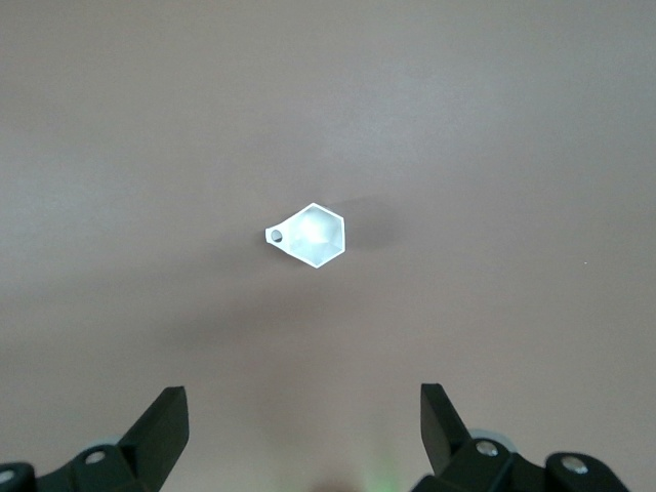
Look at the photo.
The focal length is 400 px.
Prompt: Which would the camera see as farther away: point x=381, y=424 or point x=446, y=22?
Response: point x=381, y=424

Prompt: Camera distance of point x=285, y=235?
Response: ~61.2 centimeters

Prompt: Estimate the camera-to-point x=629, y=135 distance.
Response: ~58.4 centimeters

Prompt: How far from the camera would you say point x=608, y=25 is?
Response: ~55.7 centimeters

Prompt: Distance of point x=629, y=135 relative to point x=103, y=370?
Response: ~92.7 centimeters

